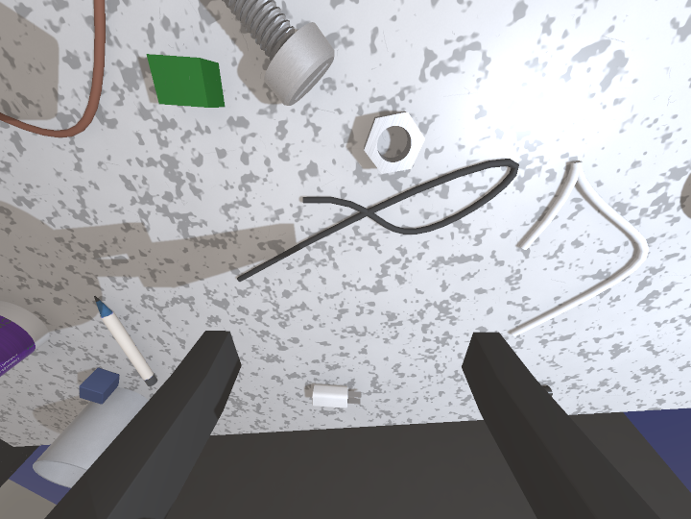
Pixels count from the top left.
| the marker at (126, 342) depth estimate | 280 mm. |
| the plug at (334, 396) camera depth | 298 mm. |
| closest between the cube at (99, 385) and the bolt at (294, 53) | The bolt. |
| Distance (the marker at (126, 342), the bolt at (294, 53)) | 319 mm. |
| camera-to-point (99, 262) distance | 240 mm. |
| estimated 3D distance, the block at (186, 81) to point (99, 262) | 193 mm. |
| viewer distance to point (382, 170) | 169 mm. |
